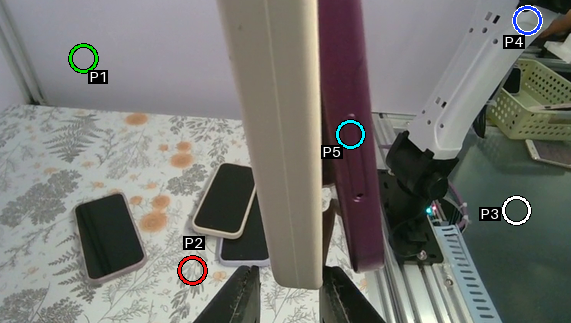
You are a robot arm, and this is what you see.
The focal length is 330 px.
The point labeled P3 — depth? 59.1 cm
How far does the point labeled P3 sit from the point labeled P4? 38.5 cm
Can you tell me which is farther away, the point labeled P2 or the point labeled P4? the point labeled P2
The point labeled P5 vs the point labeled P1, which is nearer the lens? the point labeled P5
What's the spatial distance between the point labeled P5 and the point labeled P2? 44.6 cm
